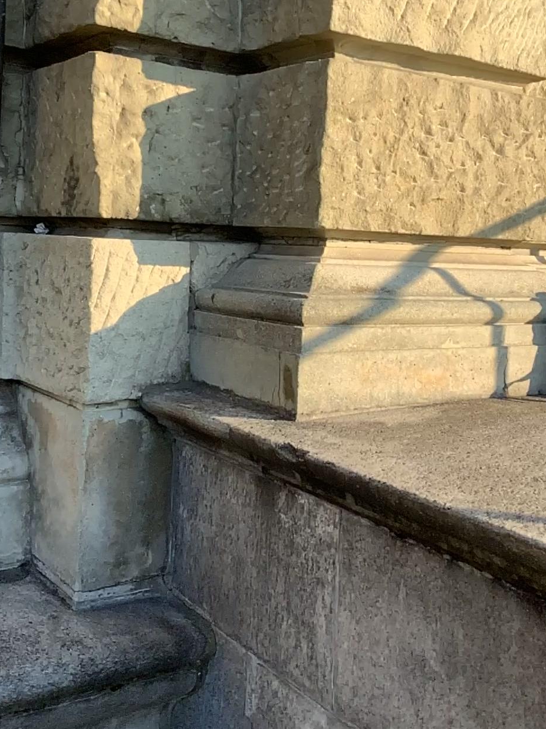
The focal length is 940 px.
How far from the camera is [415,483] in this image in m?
1.77

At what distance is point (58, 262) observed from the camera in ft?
8.85

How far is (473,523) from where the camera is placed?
159 centimetres

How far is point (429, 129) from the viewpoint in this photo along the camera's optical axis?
101 inches

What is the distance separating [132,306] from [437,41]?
3.69ft

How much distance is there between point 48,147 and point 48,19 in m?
0.39

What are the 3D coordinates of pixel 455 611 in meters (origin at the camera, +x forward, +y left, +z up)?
(1.82, -0.35, -0.47)

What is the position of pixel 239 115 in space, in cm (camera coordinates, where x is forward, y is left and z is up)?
(265, 10, 71)

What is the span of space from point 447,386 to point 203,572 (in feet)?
2.84

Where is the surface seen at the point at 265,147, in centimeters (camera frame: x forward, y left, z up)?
(261, 2, 61)

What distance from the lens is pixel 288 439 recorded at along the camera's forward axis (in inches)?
84.4

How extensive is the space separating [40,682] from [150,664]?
0.97 ft

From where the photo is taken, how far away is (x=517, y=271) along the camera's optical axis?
112 inches

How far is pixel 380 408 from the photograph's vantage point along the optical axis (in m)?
2.36

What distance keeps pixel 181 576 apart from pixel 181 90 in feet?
4.62

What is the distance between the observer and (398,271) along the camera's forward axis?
2527 millimetres

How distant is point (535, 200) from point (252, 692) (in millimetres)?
1652

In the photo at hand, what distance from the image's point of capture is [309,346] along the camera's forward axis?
2325 millimetres
